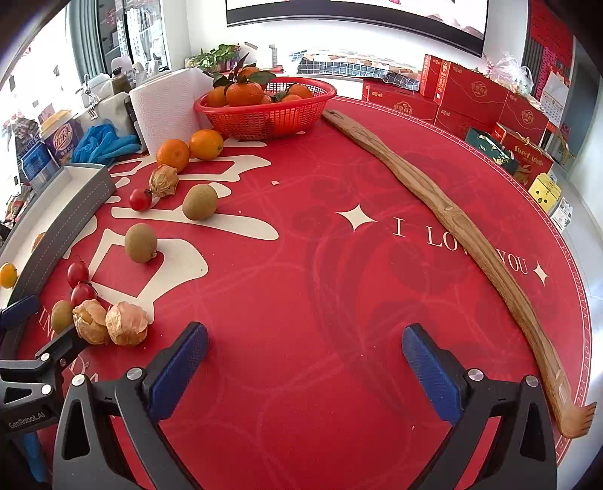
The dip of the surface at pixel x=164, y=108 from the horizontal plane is 89°.
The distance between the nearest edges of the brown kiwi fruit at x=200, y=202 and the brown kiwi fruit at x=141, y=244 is 1.0 inches.
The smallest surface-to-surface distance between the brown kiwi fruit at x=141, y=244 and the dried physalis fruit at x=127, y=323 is 1.6 inches.
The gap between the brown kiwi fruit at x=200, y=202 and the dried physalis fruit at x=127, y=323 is 2.9 inches.
